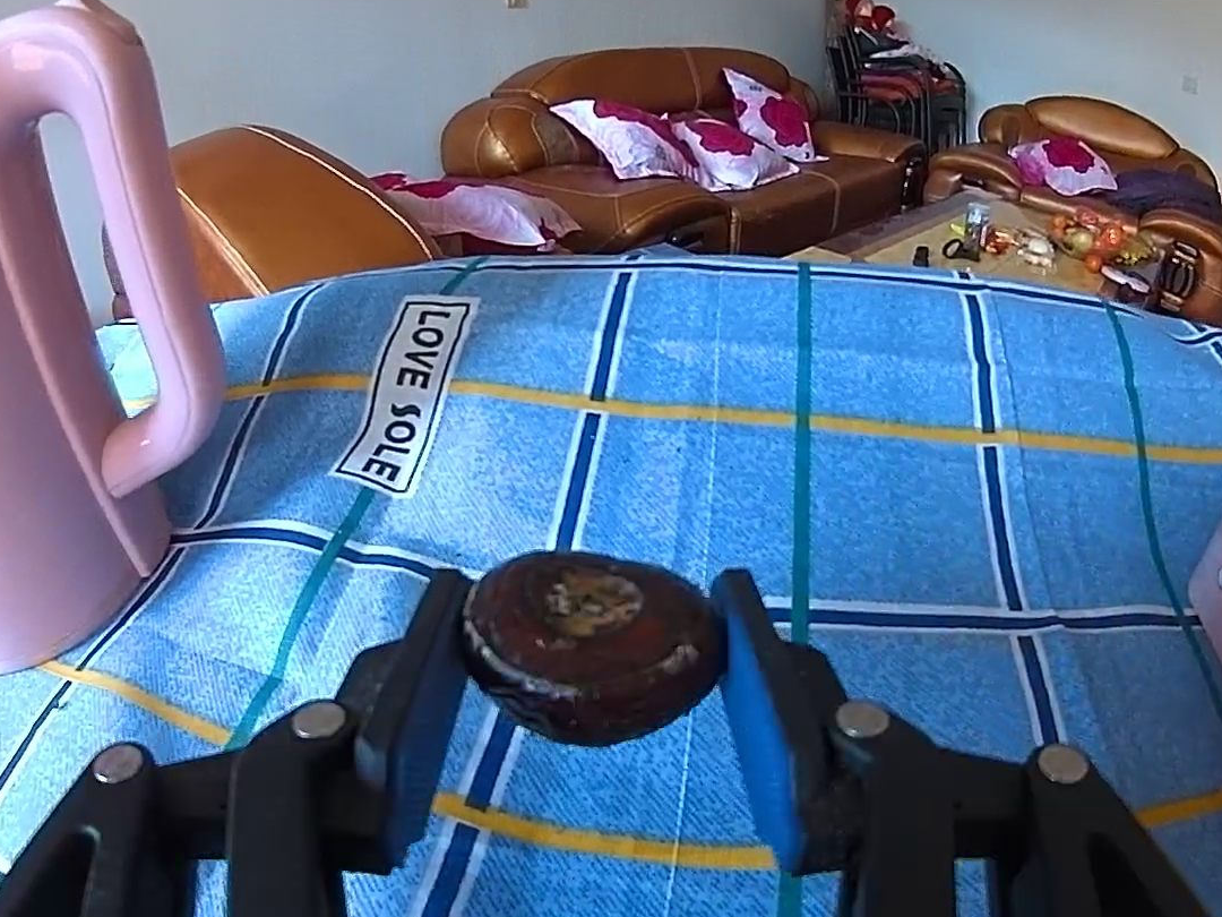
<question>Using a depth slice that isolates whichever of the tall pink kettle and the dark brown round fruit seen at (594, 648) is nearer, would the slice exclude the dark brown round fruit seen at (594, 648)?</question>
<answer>no</answer>
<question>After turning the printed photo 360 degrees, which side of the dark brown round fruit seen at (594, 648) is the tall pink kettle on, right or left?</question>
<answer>left</answer>
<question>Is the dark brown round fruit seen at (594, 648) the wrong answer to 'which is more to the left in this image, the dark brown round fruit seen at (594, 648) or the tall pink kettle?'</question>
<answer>yes</answer>
